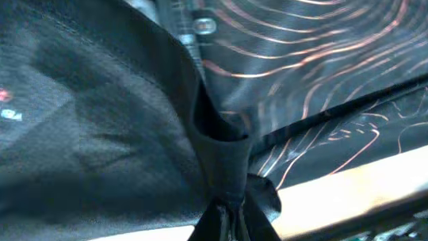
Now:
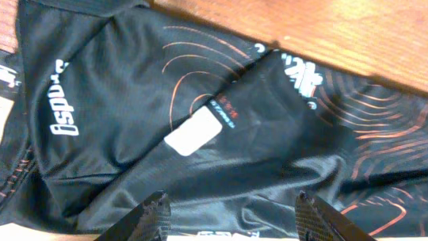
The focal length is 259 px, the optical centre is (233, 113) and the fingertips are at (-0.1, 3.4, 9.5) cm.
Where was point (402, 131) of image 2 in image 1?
[373, 34]
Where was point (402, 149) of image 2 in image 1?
[372, 62]
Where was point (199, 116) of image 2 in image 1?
out of view
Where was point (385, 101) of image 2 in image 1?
out of view
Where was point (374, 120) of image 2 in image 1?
[323, 28]
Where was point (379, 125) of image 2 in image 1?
[333, 34]
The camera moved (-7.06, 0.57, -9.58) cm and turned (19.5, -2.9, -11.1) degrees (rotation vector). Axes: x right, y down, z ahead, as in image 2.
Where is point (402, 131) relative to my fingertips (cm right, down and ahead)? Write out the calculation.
Match in image 1: (373, 34)
Lens distortion: small
Without the rotation = (373, 34) rotated by (-19.5, 2.9, 11.1) degrees = (391, 152)
Parallax in y = 152 − 131 = 21 px
Pixels from centre = 152 − 113 = 39 px
Depth = (focal length × move down − pixels from centre × move ahead) ÷ parallax = (259 × 0.57 − 39 × (-9.58)) ÷ 21 = (147.63 − (-373.62)) ÷ 21 = 521.25 ÷ 21 = 24.8 cm
Right of the camera ≈ 16.4 cm
Down from the camera ≈ 1.7 cm
From the fingertips = (right, down, depth) − fingertips = (16.4, 1.7, 24.8) − (-0.1, 3.4, 9.5) = (16.5, -1.7, 15.3) cm
Would closing now pinch that exact spot? no
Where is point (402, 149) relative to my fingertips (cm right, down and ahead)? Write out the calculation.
Match in image 1: (372, 62)
Lens distortion: small
Without the rotation = (372, 62) rotated by (-19.5, 2.9, 11.1) degrees = (390, 181)
Parallax in y = 181 − 149 = 32 px
Pixels from centre = 181 − 113 = 68 px
Depth = (focal length × move down − pixels from centre × move ahead) ÷ parallax = (259 × 0.57 − 68 × (-9.58)) ÷ 32 = (147.63 − (-651.44)) ÷ 32 = 799.07 ÷ 32 = 25.0 cm
Right of the camera ≈ 16.6 cm
Down from the camera ≈ 3.5 cm
From the fingertips = (right, down, depth) − fingertips = (16.6, 3.5, 25.0) − (-0.1, 3.4, 9.5) = (16.7, 0.1, 15.5) cm
Would closing now pinch that exact spot? no
